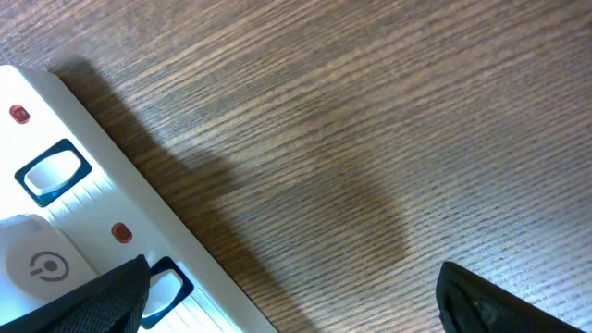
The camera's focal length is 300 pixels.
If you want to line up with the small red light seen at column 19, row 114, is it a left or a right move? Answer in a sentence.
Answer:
Measured against the claw, the small red light seen at column 19, row 114 lies left.
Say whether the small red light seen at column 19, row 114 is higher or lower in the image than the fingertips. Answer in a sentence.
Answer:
In the image, the small red light seen at column 19, row 114 appears higher than the fingertips.
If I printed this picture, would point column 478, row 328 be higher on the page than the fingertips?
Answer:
No.
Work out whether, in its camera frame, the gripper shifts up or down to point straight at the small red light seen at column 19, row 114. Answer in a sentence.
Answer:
To line up on the small red light seen at column 19, row 114, the camera view shows the gripper should go up.
